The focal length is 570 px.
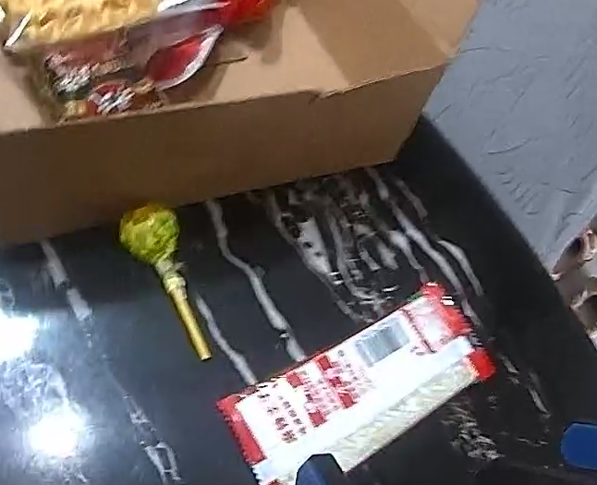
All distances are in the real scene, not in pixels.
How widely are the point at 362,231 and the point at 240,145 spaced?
0.093 m

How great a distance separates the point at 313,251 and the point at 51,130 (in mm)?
152

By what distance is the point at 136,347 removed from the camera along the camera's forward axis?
24.5 cm

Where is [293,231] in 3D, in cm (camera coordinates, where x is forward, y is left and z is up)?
(30.0, 0.3, 0.6)

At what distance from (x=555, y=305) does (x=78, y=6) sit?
320 millimetres

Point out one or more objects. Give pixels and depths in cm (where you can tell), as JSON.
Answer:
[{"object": "grey-blue chair", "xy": [589, 9]}, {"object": "open cardboard box", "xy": [182, 157], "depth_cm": 24.4}, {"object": "red-and-white flat snack packet", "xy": [358, 397], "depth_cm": 25.5}, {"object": "green-wrapped lollipop", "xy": [164, 263], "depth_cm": 25.8}]

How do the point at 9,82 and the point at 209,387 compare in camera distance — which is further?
the point at 9,82

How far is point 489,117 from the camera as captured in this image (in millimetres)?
619

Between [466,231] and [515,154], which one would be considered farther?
[515,154]

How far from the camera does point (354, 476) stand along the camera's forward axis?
246mm

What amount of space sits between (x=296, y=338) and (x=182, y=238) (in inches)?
2.94

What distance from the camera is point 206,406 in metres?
0.241

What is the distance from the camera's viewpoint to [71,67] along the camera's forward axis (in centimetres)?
25.2

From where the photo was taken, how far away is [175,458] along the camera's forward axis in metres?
0.226

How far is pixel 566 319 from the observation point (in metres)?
0.336

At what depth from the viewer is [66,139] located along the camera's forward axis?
198mm

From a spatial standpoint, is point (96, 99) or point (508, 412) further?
point (508, 412)

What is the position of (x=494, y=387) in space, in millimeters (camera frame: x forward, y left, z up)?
(293, -112, -74)
